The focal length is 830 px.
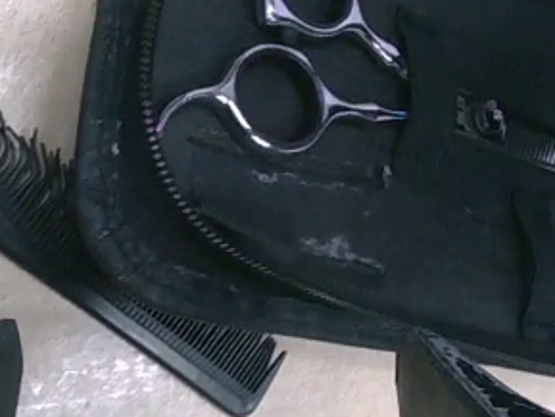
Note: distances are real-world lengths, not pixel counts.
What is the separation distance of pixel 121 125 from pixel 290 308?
58 mm

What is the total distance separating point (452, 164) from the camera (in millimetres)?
217

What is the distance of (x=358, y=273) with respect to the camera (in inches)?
7.87

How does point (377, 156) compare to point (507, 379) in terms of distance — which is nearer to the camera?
point (377, 156)

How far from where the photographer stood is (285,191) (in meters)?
0.188

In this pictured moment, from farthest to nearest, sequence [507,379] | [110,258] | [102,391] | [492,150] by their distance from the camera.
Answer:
[507,379] > [492,150] > [102,391] > [110,258]

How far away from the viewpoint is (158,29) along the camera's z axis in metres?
0.165

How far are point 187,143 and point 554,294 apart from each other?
126 mm

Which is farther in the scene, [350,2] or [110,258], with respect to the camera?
[350,2]

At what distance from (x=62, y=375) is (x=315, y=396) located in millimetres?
71

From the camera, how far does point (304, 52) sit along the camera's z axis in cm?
18.7

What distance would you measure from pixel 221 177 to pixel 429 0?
0.077 meters

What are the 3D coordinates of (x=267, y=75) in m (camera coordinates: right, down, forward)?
(-0.002, -0.029, 0.184)

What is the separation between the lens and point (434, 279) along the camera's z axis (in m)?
0.215

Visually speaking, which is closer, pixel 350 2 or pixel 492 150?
pixel 350 2

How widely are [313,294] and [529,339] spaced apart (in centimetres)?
8.2

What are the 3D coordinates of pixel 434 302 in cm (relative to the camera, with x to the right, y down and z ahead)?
(4.0, 2.4, 21.5)

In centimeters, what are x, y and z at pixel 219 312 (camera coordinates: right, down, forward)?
(-1.3, 2.2, 17.7)

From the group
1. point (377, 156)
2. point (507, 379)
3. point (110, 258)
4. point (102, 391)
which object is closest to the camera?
point (110, 258)

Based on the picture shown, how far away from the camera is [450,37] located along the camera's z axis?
0.707 feet

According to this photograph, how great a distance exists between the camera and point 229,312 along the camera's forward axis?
17.9 cm

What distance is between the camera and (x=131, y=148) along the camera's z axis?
0.163m
